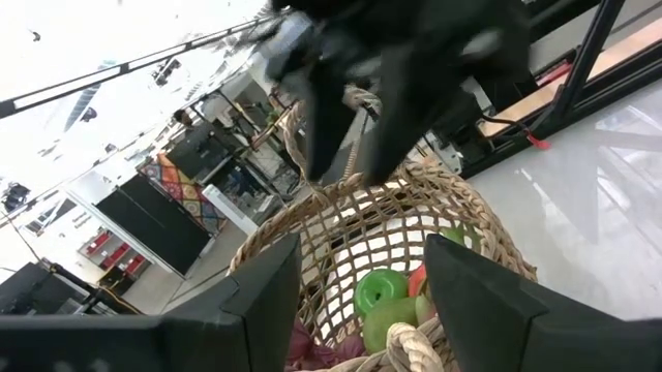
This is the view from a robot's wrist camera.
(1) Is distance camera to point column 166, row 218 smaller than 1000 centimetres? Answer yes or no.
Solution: Yes
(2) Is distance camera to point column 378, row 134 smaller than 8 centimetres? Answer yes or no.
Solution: No
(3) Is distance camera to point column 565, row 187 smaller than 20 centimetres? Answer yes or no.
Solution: No
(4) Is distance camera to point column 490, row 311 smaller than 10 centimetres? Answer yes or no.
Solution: Yes
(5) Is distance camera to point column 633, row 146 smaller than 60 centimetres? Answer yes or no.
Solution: Yes
